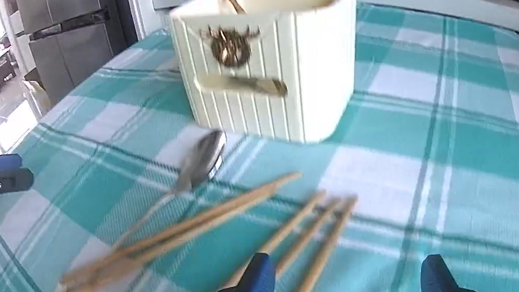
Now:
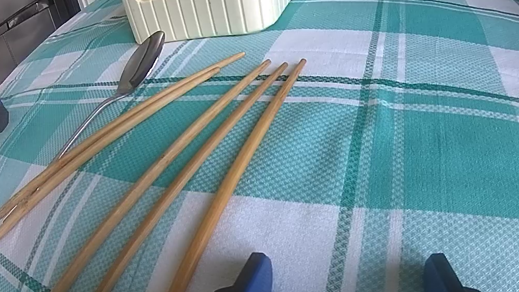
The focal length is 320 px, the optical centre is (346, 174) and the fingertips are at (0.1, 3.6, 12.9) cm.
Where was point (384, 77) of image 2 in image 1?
[425, 225]
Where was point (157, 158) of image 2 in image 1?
[223, 278]
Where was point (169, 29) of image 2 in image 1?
[229, 122]
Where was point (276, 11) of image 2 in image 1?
[333, 122]
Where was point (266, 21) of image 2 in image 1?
[324, 133]
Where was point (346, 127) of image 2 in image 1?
[385, 280]
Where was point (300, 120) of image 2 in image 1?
[349, 267]
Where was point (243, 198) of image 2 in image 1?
out of view
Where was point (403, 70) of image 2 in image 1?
[444, 217]
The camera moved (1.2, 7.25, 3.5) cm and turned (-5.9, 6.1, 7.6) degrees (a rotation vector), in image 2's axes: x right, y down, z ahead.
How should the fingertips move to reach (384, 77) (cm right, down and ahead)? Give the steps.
In image 1: (425, 225)
Lens distortion: small
Corrected for the turn = (425, 225) rotated by (5.9, -6.1, -7.6) degrees = (393, 183)
Disparity in y = 183 − 77 = 106 px
Pixels from centre = 183 − 174 = 9 px
Depth = (focal length × move down − pixels from centre × move ahead) / disparity = (320 × 7.25 − 9 × 3.5) / 106 = (2320 − 31.5) / 106 = 2288.5 / 106 = 21.6 cm
Right of the camera ≈ 2.7 cm
Down from the camera ≈ -6.8 cm
Offset = (right, down, depth) − fingertips = (2.7, -6.8, 21.6) − (0.1, 3.6, 12.9) = (2.6, -10.4, 8.7) cm
If I closed now, would that point be between the fingertips? no
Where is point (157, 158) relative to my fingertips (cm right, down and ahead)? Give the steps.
In image 1: (223, 278)
Lens distortion: too large to triangulate
Depth by eye ≈ 16.1 cm
Right of the camera ≈ -10.8 cm
Down from the camera ≈ -0.9 cm
Offset = (right, down, depth) − fingertips = (-10.8, -0.9, 16.1) − (0.1, 3.6, 12.9) = (-10.9, -4.5, 3.2) cm
If I closed now, would that point be between the fingertips? no
